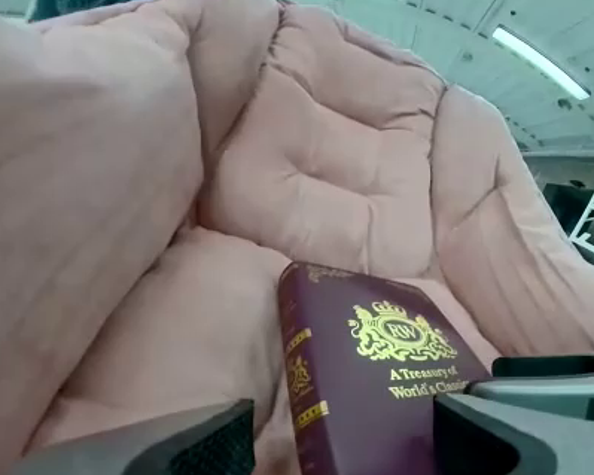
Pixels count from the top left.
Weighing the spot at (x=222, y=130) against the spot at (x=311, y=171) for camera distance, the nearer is the spot at (x=222, y=130).
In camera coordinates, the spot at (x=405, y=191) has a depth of 37.0 cm.
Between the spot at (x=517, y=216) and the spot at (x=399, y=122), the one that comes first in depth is the spot at (x=517, y=216).
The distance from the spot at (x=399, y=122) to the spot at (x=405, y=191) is 15.4 cm.
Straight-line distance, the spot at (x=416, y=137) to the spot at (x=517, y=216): 24.7 cm.
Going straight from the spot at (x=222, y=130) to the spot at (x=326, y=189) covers 16.8 cm.
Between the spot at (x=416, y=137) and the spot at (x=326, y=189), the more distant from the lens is the spot at (x=416, y=137).
